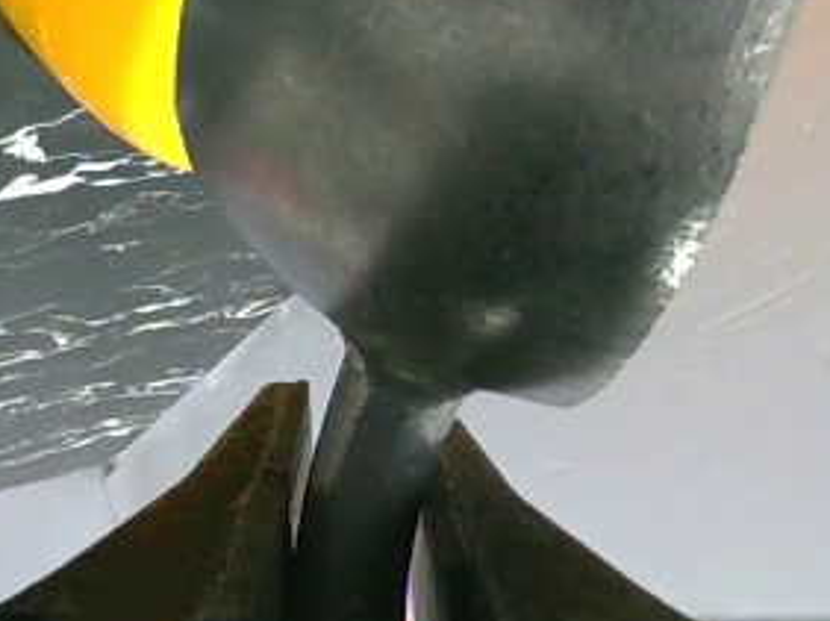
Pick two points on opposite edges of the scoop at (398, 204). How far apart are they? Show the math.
Actual size ≈ 4.6 cm
Opposite edges: (186, 143), (678, 285)
Size in pixels = √((678 - 186)² + (285 - 143)²) = 512 px
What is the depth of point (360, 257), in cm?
10.0
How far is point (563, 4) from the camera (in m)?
0.09
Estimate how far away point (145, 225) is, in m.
0.45
